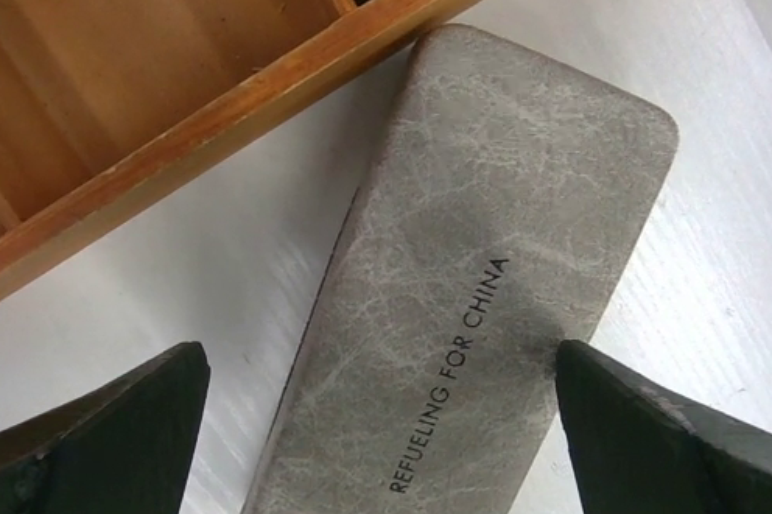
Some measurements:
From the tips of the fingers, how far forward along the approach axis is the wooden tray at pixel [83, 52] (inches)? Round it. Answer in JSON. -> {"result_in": 3}
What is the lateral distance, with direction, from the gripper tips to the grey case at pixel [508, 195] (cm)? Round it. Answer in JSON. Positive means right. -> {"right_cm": 3}
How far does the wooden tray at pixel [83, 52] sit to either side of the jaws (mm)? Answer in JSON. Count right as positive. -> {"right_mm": -77}
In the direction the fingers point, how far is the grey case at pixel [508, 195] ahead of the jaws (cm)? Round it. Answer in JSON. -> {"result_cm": 2}
